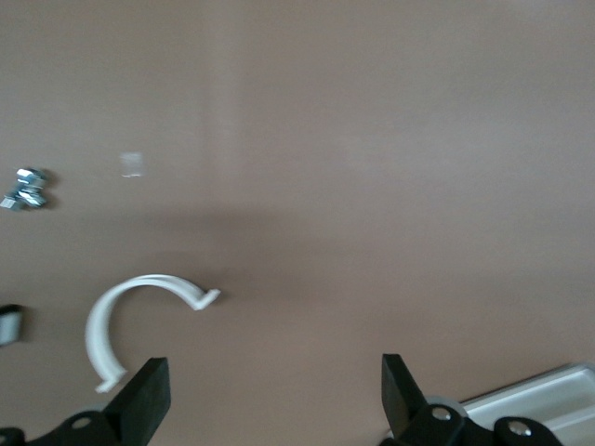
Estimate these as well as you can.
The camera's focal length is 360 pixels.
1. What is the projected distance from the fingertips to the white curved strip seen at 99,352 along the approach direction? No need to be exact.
28 cm.
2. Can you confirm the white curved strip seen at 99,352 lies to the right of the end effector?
No.
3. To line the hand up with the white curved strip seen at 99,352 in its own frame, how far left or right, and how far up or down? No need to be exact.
Left by 25 cm; down by 12 cm.
